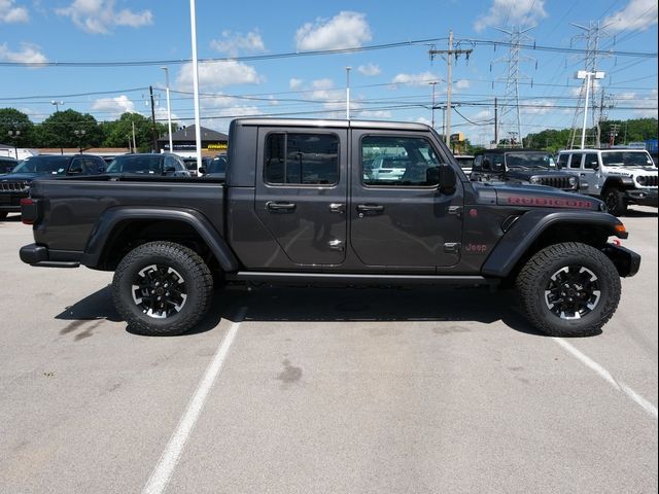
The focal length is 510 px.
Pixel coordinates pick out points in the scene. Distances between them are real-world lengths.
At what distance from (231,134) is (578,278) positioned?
3.42 meters

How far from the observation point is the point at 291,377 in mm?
3834

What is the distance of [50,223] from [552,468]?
4.42 metres

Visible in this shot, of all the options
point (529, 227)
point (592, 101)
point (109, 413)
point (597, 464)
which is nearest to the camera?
point (597, 464)

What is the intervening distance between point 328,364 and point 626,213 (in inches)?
566

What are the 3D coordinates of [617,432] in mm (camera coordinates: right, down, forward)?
(1720, 1111, 3039)

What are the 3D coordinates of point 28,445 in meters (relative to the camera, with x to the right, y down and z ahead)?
(-1.73, 1.14, 2.93)

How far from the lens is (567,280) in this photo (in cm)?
463

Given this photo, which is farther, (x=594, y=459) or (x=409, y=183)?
(x=409, y=183)

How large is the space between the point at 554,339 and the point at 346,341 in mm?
1907

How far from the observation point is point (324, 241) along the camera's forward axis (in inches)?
178

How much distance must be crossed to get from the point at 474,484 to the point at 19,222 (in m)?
13.8

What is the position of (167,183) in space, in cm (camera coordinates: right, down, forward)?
(-148, -58, 462)

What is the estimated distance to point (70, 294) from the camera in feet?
20.2

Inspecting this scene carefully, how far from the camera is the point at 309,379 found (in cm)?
380

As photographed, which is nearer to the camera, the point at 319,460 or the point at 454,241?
the point at 319,460

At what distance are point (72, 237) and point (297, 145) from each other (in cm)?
221

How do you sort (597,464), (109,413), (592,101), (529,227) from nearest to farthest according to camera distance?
1. (597,464)
2. (109,413)
3. (529,227)
4. (592,101)

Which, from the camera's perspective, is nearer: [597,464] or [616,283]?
[597,464]

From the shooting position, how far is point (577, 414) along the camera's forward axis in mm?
3275

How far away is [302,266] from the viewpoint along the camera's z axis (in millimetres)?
4625

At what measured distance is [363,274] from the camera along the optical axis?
4.62m

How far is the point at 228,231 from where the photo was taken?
455 cm
